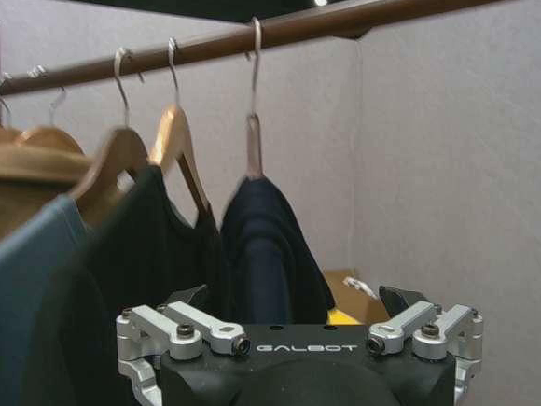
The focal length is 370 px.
**What is the distance between the camera and the point at (x=153, y=133), in feet?**
4.4

**How far from the camera would you say the point at (x=152, y=135) is, in feet?**
4.5

**Range to the point at (x=62, y=119), in feet?**
4.4

**Give an estimate of the distance between the point at (x=62, y=119) and the point at (x=87, y=94). I need it in feet.**
0.4

**Depth of the point at (x=21, y=113) from the viewer, in feet?**
4.2

